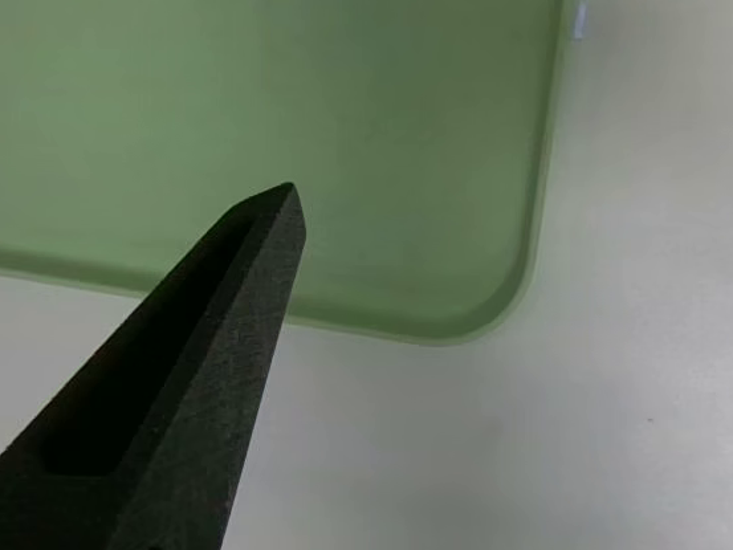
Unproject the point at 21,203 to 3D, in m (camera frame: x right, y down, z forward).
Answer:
(-0.123, -0.027, 0.350)

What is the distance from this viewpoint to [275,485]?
0.338m

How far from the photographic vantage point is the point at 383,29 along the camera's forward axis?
30.2cm

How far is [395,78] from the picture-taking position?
303 millimetres

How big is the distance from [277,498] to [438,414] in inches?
2.77

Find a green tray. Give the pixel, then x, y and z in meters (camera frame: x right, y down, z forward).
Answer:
(97,11), at (-0.093, -0.094, 0.331)

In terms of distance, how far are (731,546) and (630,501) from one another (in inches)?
1.56

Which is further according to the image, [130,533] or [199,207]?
[199,207]

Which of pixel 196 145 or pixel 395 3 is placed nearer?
pixel 395 3

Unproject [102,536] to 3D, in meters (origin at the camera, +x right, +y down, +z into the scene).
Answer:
(-0.019, 0.020, 0.071)

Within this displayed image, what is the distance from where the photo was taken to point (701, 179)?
0.912 feet

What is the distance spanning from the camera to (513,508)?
0.312 m

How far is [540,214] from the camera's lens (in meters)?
0.294

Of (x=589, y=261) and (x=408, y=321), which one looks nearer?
(x=589, y=261)

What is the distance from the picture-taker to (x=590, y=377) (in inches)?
11.71

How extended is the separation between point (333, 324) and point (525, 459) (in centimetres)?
8.5

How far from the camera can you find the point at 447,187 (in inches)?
11.93

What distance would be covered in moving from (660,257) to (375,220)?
101mm
